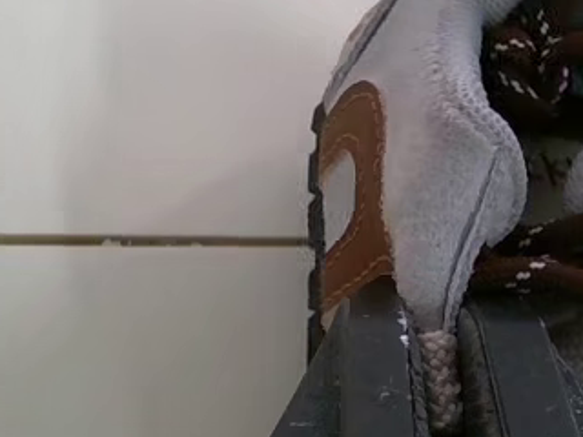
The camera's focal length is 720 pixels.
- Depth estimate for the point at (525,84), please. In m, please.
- That's 0.102 m.
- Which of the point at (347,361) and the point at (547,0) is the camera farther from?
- The point at (547,0), I'd say.
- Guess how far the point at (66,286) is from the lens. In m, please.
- I'd estimate 0.134 m.
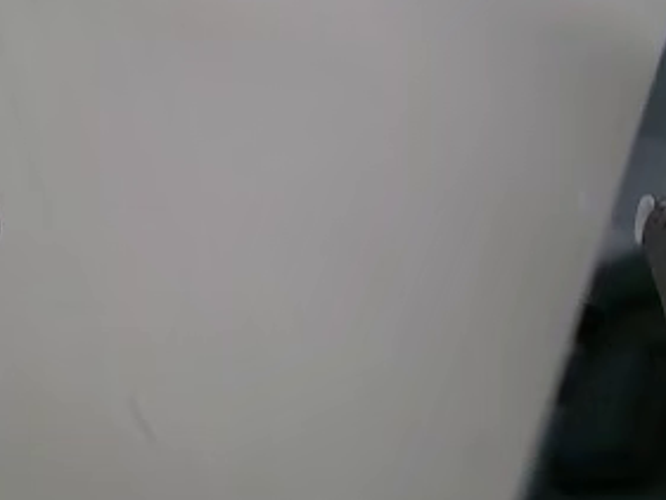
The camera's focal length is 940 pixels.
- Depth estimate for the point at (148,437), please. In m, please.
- That's 0.144 m.
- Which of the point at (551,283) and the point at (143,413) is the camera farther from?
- The point at (551,283), I'd say.
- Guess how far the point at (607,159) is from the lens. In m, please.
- I'd estimate 0.251 m.
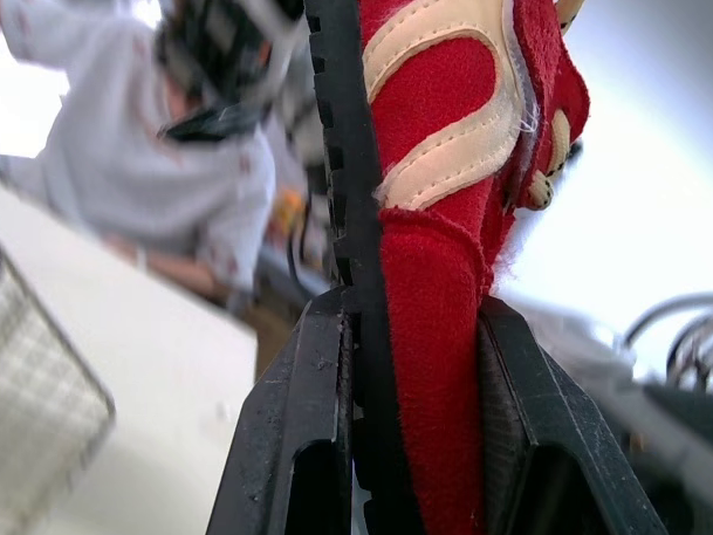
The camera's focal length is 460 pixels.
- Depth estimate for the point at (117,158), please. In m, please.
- That's 0.848 m.
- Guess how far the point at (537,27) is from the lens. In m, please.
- I'd estimate 0.094 m.
